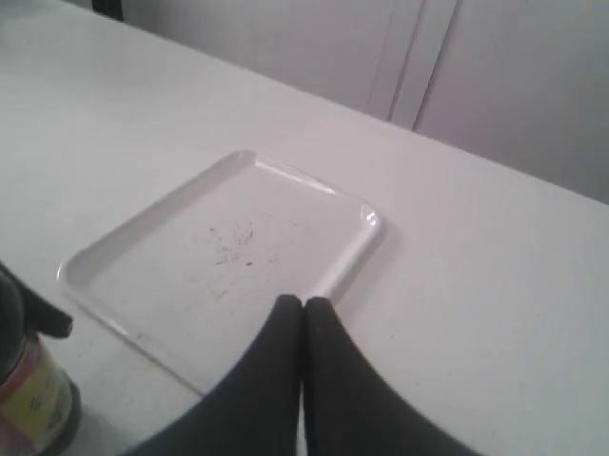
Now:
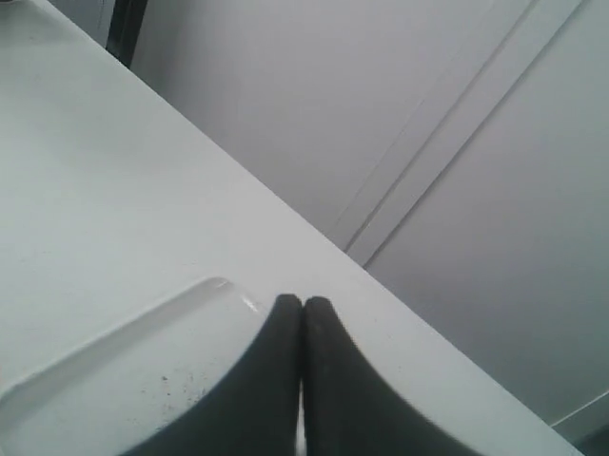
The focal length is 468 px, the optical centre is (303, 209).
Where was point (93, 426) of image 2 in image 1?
[159, 271]
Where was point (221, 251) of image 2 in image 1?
[239, 132]
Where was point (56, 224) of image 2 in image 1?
[82, 141]
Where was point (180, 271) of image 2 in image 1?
[204, 153]
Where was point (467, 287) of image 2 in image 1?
[512, 135]
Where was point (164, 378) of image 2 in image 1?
[212, 229]
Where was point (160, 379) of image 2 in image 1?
[209, 230]
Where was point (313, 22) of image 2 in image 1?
out of view
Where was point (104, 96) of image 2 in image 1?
[95, 40]
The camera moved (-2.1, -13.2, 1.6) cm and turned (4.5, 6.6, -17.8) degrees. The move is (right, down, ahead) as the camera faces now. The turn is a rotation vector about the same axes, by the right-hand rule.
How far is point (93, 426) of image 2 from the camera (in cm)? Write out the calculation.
Same point in image 1: (159, 271)
Lens distortion: small
With the camera's turn undone = (159, 271) rotated by (-4.5, -6.6, 17.8) degrees = (78, 253)
Disparity in y = 253 − 426 = -173 px
Pixels from centre = 253 − 209 = 44 px
Depth = (focal length × move down − pixels from centre × move ahead) / disparity = (468 × (-13.2) − 44 × 1.6) / (-173) = (-6177.6 − 70.4) / (-173) = -6248 / (-173) = 36.1 cm
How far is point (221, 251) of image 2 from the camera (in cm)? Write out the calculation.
Same point in image 1: (239, 132)
Lens distortion: small
With the camera's turn undone = (239, 132) rotated by (-4.5, -6.6, 17.8) degrees = (206, 143)
Disparity in y = 143 − 251 = -108 px
Pixels from centre = 143 − 209 = -66 px
Depth = (focal length × move down − pixels from centre × move ahead) / disparity = (468 × (-13.2) − (-66) × 1.6) / (-108) = (-6177.6 − (-105.6)) / (-108) = -6072 / (-108) = 56.2 cm
